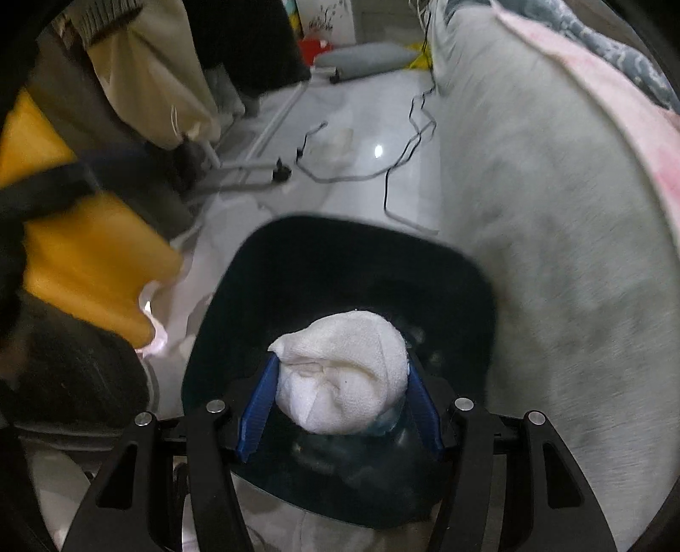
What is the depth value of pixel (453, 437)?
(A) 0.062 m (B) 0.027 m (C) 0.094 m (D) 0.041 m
(A) 0.062 m
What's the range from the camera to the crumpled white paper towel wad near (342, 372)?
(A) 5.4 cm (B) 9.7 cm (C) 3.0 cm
(B) 9.7 cm
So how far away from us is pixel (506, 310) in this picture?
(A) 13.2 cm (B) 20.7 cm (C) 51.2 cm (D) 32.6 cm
(A) 13.2 cm
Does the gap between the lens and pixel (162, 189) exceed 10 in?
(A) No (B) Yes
(B) Yes
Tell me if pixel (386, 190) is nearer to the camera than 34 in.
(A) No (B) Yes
(B) Yes
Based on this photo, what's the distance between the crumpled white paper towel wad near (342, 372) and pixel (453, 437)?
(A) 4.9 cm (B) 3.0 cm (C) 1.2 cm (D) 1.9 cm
(A) 4.9 cm
